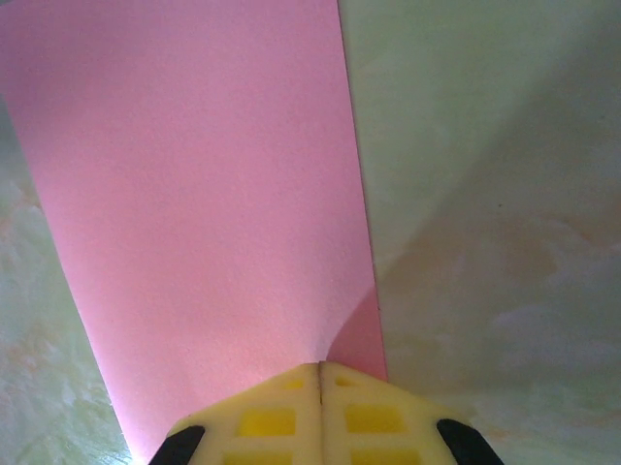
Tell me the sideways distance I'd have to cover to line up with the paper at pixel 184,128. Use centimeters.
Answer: 3.1 cm left.
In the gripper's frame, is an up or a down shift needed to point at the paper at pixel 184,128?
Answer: Up.
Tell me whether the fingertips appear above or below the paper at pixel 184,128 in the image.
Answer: Below.
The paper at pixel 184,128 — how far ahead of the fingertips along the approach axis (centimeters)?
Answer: 1.9 cm.
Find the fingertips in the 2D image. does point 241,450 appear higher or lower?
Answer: Lower.
